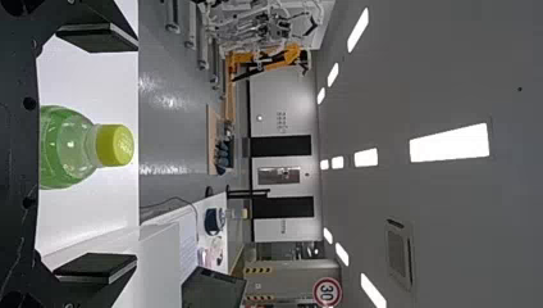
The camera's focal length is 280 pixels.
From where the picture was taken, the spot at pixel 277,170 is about 8.009m away.
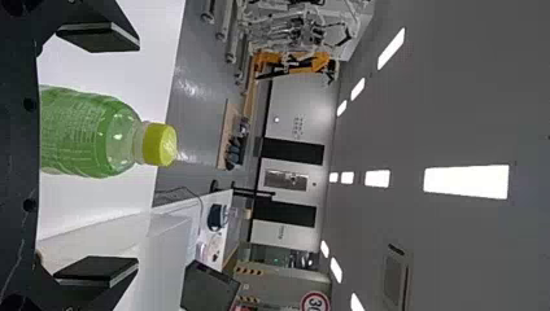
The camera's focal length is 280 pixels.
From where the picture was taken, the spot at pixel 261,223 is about 7.803m away.
